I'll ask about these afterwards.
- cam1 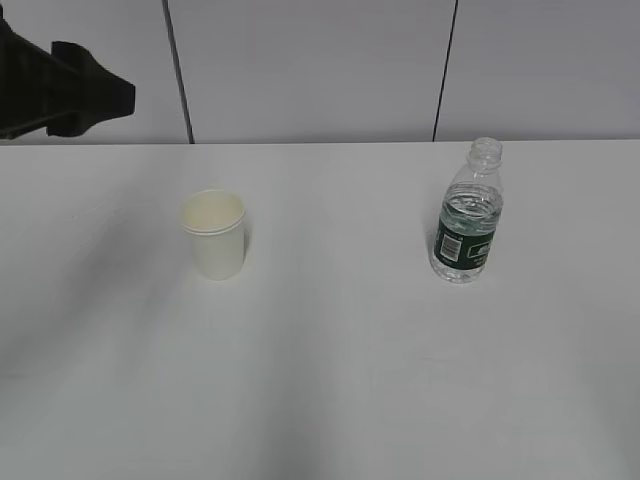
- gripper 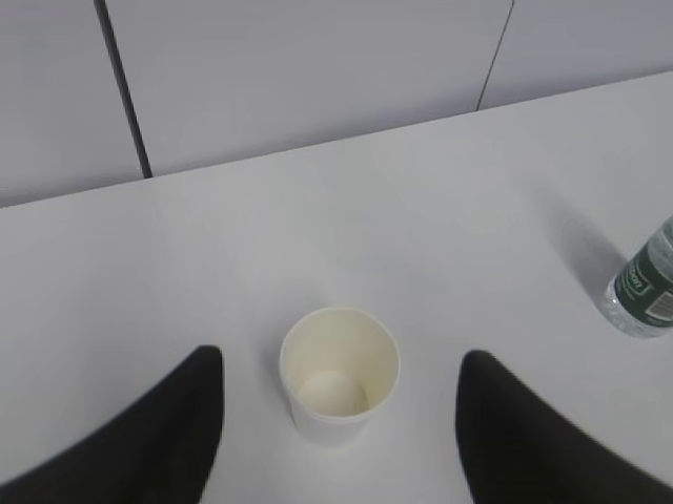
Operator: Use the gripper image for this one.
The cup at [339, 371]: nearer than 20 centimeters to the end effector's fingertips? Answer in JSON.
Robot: {"result": false}
